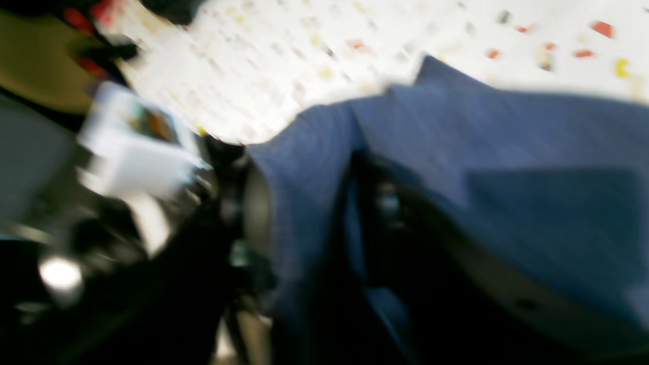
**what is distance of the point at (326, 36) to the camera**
About 280 mm.

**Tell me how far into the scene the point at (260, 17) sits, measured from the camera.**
Maybe 325 mm.

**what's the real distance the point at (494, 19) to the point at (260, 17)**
~220 mm

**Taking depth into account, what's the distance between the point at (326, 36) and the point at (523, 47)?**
About 153 mm, straight-line.

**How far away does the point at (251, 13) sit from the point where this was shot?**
Maybe 333 mm.

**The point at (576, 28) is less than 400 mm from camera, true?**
yes

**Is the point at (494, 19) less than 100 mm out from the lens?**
no

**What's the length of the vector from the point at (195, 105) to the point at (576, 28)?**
About 316 mm apart.

